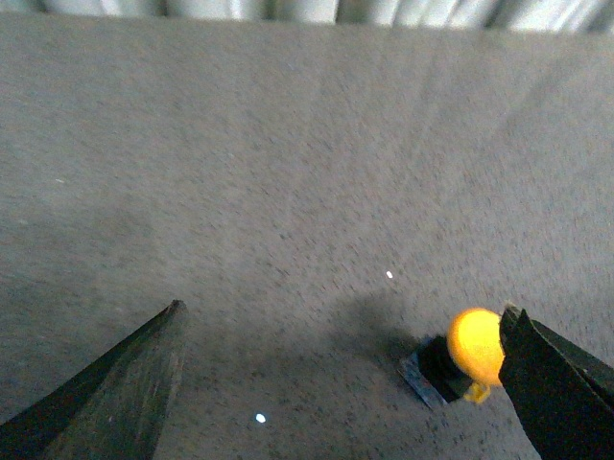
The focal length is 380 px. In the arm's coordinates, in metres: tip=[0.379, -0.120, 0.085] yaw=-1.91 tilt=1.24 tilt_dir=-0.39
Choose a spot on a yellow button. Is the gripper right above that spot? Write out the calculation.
Yellow button: pixel (474, 342)
Spot straight below the gripper: (272, 444)
Offset right in the picture ≈ 0.086 m
Offset up in the picture ≈ 0.032 m
Picture right, in the arm's axes = (cos(yaw), sin(yaw)) = (cos(-1.91), sin(-1.91)) = (-0.333, -0.943)
Picture up, in the arm's axes = (-sin(yaw), cos(yaw)) = (0.943, -0.333)
Move = offset right × picture right + offset up × picture up = 0.086 × (-0.333, -0.943) + 0.032 × (0.943, -0.333) = (0.002, -0.092) m
Goal = tip + move = (0.379, -0.120) + (0.002, -0.092) = (0.381, -0.212) m
Length of the move = √(0.002² + (-0.092)²) = 0.092 m
Lined up (within 0.02 m)? 0.092 ≥ 0.02, so no
